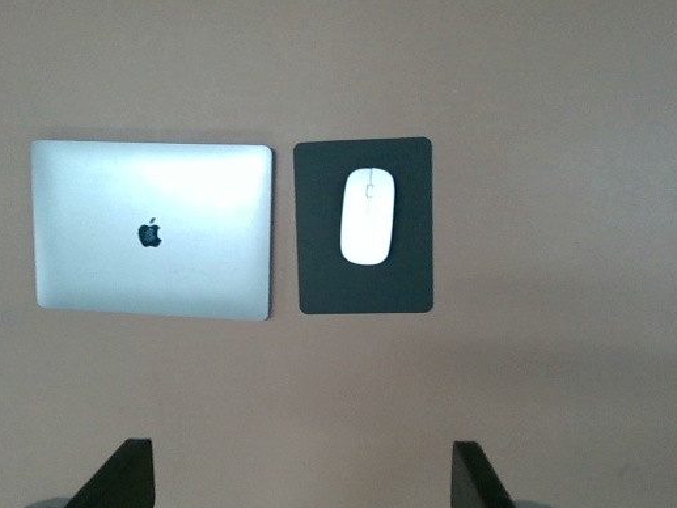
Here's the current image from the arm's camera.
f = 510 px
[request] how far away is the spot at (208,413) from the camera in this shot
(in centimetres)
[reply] Roughly 64.8 centimetres from the viewpoint.
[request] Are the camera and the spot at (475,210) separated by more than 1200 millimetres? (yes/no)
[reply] no
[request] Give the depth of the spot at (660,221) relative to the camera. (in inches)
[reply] Somewhere near 23.3 inches.
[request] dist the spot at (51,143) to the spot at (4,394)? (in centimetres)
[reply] About 34.2 centimetres.
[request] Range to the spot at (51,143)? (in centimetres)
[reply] I'd say 62.8 centimetres.
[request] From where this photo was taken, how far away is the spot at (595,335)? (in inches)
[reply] About 23.9 inches.
